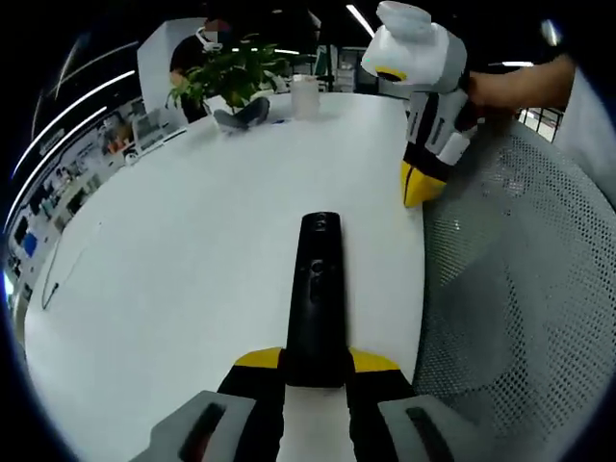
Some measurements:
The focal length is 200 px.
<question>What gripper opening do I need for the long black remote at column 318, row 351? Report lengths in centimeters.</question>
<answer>Approximately 3.5cm</answer>
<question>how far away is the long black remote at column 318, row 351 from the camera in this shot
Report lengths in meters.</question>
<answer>Approximately 0.104m</answer>
